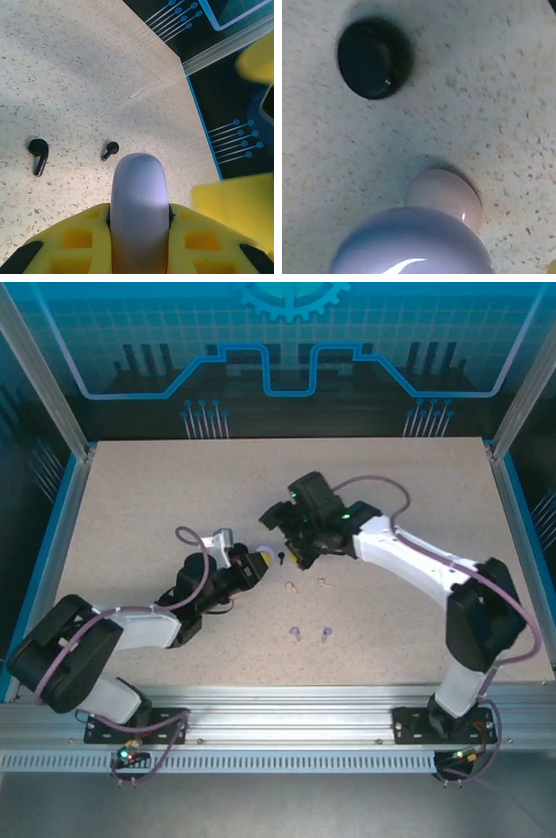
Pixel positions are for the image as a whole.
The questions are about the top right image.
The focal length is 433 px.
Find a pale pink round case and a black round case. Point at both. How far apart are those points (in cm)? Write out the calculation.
Pale pink round case: pixel (446, 196), depth ~ 24.5 cm
Black round case: pixel (373, 57), depth ~ 24.1 cm
Gap in the image plane ~ 8.8 cm
Depth gap = 24.5 - 24.1 = 0.4 cm
Distance = sqrt(gap in the image plane**2 + depth gap**2) = sqrt(8.8**2 + 0.4**2) = 8.8 cm
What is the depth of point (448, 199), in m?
0.244
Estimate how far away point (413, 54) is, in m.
0.246
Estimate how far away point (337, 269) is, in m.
0.125
